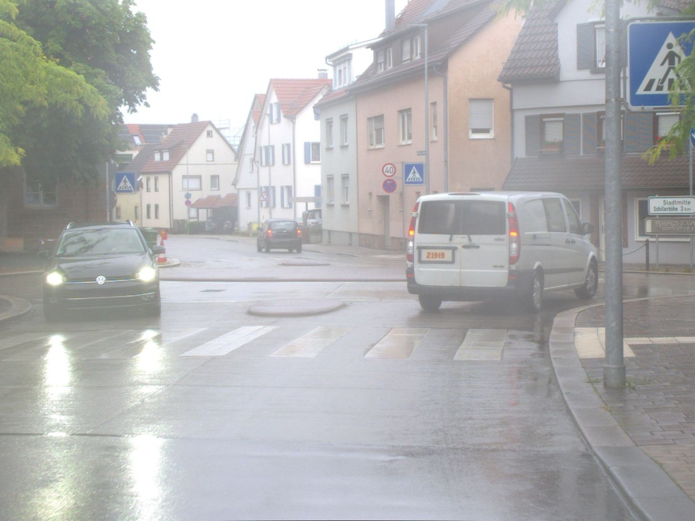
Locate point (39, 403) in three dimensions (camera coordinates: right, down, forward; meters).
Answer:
(-2.58, 1.19, 12.47)

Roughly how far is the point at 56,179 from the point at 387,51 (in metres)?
26.9

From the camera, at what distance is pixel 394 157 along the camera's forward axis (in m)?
63.1

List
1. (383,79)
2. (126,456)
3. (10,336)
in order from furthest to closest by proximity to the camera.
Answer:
(383,79)
(10,336)
(126,456)

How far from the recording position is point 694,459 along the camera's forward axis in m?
9.28

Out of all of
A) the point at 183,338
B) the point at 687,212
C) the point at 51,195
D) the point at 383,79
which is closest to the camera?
the point at 183,338

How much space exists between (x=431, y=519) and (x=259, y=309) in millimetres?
15565

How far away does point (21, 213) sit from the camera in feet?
149

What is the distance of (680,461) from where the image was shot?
9224mm

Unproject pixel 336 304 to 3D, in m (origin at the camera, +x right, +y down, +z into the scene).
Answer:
(-0.17, 0.68, 23.28)

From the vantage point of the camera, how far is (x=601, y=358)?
15889 millimetres

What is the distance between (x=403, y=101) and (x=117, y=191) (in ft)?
50.1

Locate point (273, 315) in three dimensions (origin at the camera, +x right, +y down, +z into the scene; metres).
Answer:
(-1.08, 0.81, 21.82)

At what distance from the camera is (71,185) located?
5029 cm

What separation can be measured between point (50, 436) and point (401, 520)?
370cm

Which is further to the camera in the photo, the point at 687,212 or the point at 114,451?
the point at 687,212

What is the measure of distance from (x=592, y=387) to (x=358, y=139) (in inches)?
2279

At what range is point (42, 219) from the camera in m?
50.0

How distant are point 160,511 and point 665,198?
3458 cm

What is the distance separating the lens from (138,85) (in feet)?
157

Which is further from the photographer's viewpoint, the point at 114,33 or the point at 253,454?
the point at 114,33

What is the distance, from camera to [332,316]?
22017 mm

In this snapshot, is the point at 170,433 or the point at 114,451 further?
the point at 170,433
